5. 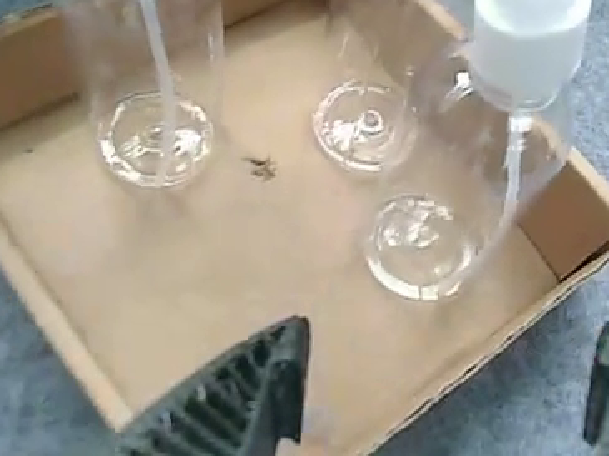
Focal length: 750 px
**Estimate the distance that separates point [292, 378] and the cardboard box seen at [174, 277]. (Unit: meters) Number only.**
0.127

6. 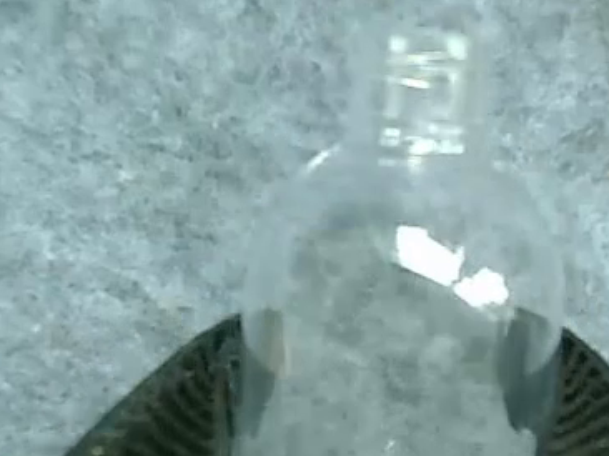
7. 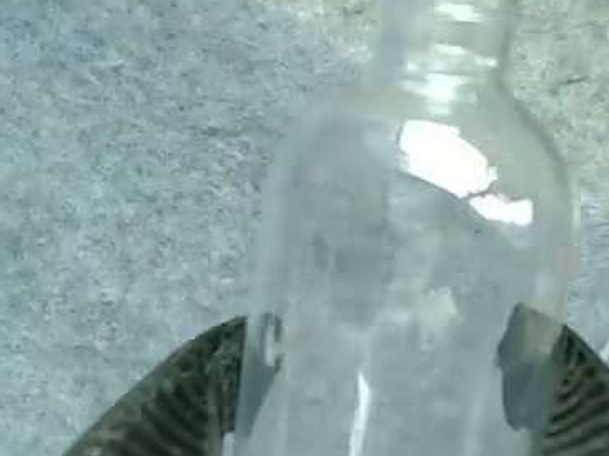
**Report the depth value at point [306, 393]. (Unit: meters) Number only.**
0.117

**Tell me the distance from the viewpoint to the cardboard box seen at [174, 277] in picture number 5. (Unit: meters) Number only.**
0.239

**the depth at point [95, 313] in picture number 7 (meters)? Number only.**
0.287

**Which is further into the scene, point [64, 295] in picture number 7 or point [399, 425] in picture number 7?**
point [64, 295] in picture number 7

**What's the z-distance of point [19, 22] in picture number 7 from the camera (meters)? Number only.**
0.292

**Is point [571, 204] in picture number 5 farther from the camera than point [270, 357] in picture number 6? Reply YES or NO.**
YES

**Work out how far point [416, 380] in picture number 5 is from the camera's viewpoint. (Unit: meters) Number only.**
0.233

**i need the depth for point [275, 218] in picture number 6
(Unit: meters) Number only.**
0.122

